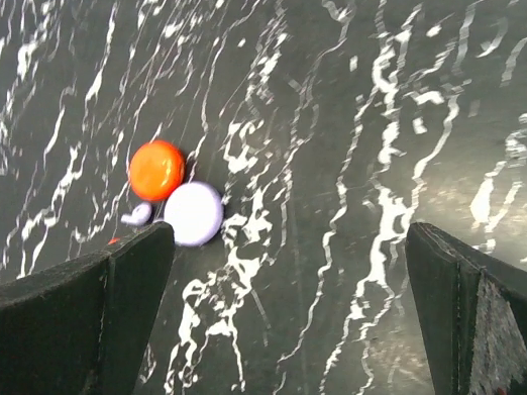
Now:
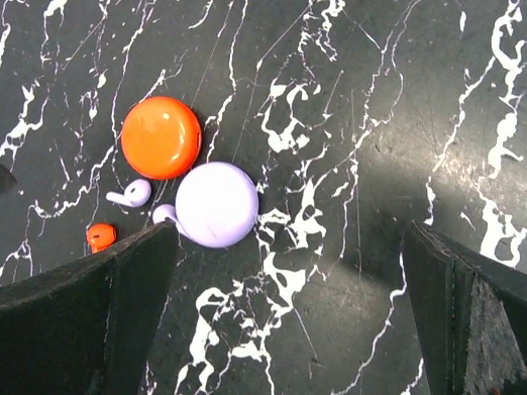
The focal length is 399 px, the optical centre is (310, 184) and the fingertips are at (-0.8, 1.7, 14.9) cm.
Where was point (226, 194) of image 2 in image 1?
[199, 203]
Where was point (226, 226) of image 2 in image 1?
[197, 227]
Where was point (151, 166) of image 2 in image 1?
[149, 190]
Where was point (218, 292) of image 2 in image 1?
[198, 283]
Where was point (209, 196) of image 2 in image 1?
[185, 206]
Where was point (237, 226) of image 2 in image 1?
[208, 228]
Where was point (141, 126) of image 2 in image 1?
[142, 162]
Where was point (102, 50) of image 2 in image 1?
[121, 116]
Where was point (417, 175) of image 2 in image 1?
[331, 176]
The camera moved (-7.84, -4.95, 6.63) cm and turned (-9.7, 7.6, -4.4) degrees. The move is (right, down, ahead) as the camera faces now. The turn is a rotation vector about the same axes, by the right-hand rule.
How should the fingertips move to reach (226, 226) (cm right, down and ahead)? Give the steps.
Same point in image 1: (197, 227)
Lens distortion: small
Corrected for the turn = (197, 227) rotated by (9.7, -7.6, 4.4) degrees = (137, 148)
Shift in x = 137 - 226 = -89 px
Pixels from centre = 137 - 310 = -173 px
Depth = (focal length · move right - pixels from centre · move ahead) / shift = (399 · (-7.84) - (-173) · 6.63) / (-89) = (-3128.16 - (-1146.99)) / (-89) = -1981.17 / (-89) = 22.3 cm
Right of the camera = (x - centre x) · depth / focal length = (226 - 310) · 22.3 / 399 = -4.7 cm
Down from the camera = (y - centre y) · depth / focal length = (226 - 184) · 22.3 / 399 = 2.3 cm
Offset = (right, down, depth) - fingertips = (-4.7, 2.3, 22.3) - (-0.8, 1.7, 14.9) = (-3.9, 0.6, 7.4) cm
Between the fingers? no
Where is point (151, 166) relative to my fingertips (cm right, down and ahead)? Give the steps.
Same point in image 1: (149, 190)
Lens distortion: small
Corrected for the turn = (149, 190) rotated by (9.7, -7.6, 4.4) degrees = (83, 104)
Shift in x = 83 - 151 = -68 px
Pixels from centre = 83 - 310 = -227 px
Depth = (focal length · move right - pixels from centre · move ahead) / shift = (399 · (-7.84) - (-227) · 6.63) / (-68) = (-3128.16 - (-1505.01)) / (-68) = -1623.15 / (-68) = 23.9 cm
Right of the camera = (x - centre x) · depth / focal length = (151 - 310) · 23.9 / 399 = -9.5 cm
Down from the camera = (y - centre y) · depth / focal length = (166 - 184) · 23.9 / 399 = -1.1 cm
Offset = (right, down, depth) - fingertips = (-9.5, -1.1, 23.9) - (-0.8, 1.7, 14.9) = (-8.7, -2.8, 9.0) cm
Between the fingers? no
